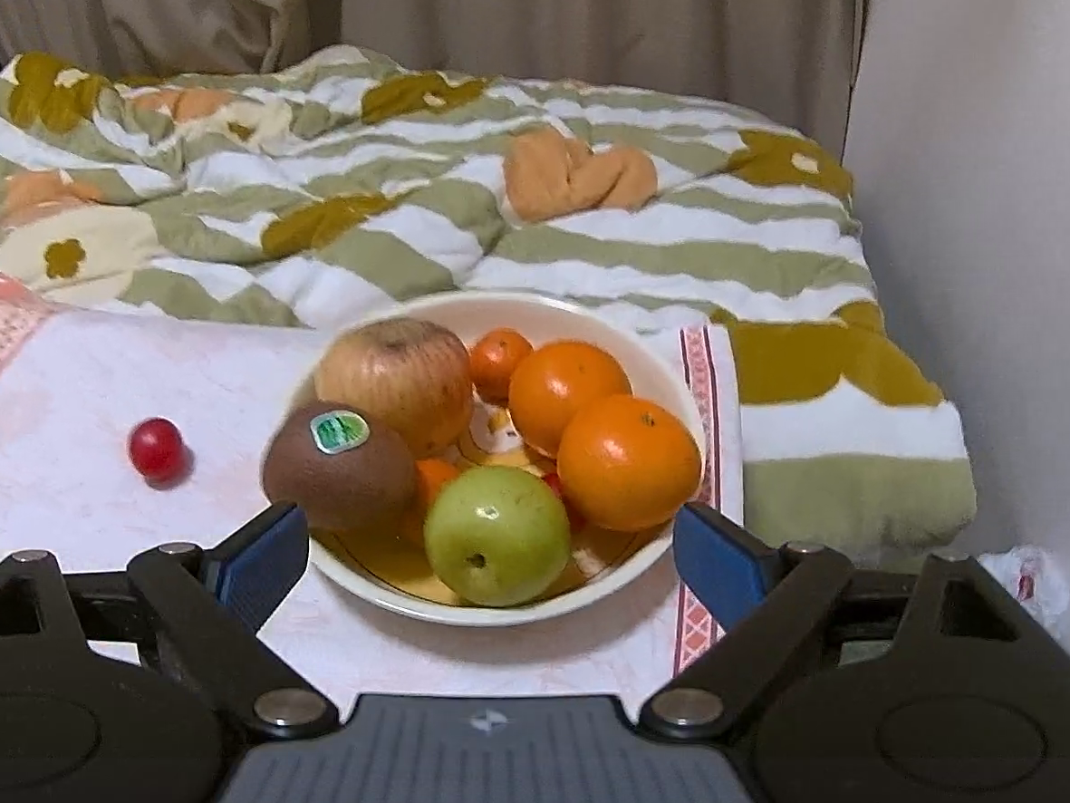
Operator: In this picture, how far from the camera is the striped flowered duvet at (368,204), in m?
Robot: That's 0.855 metres.
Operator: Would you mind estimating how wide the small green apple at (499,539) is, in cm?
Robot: 5.2 centimetres
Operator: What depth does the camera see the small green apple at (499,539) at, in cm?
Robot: Roughly 23.0 centimetres from the viewpoint.
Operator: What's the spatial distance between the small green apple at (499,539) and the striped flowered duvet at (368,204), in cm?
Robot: About 69.3 centimetres.
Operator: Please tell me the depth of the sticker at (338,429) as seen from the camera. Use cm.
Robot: Looks like 25.2 centimetres.
